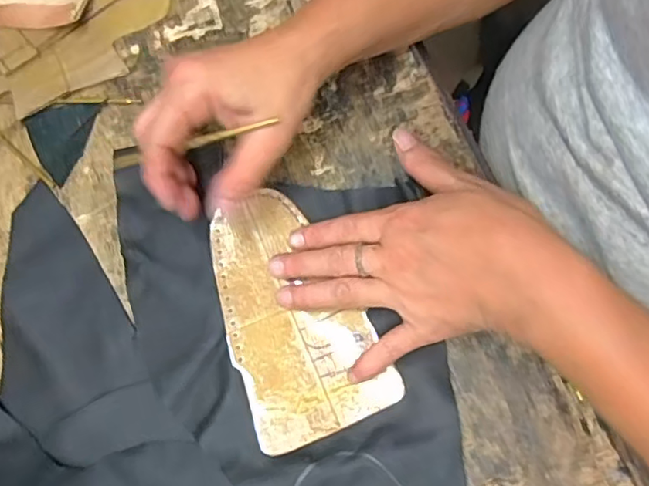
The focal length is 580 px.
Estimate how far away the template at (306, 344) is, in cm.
33.8
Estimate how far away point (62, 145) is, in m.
0.38
